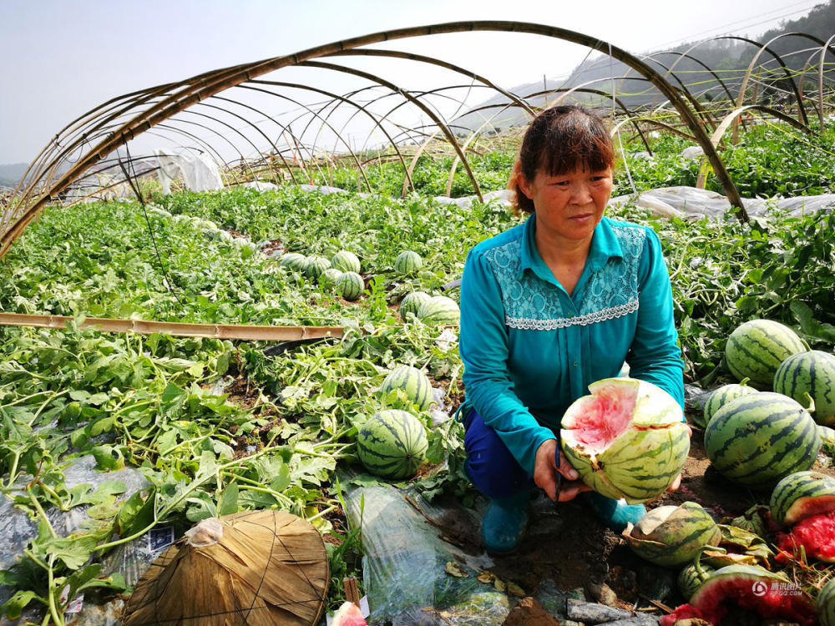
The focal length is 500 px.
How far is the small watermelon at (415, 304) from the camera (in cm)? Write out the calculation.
Edges: (424, 292), (402, 319)
True span ≈ 27.2 cm
Apparent span = √((424 - 402)² + (319 - 292)²) = 35 px
Depth = focal length × true span / apparent span = 500 × 27.2 / 35 = 388.6 cm
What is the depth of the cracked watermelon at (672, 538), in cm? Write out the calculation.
Edges: (637, 554), (709, 513)
True span ≈ 27.8 cm
Apparent span = √((709 - 637)² + (554 - 513)²) = 83 px
Depth = focal length × true span / apparent span = 500 × 27.8 / 83 = 167.5 cm
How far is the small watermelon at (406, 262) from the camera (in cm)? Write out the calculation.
Edges: (394, 264), (422, 264)
True span ≈ 28.3 cm
Apparent span = 422 - 394 = 28 px
Depth = focal length × true span / apparent span = 500 × 28.3 / 28 = 505.4 cm
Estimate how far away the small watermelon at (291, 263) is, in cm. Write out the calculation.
Edges: (280, 262), (307, 262)
True span ≈ 30.2 cm
Apparent span = 307 - 280 = 27 px
Depth = focal length × true span / apparent span = 500 × 30.2 / 27 = 559.3 cm
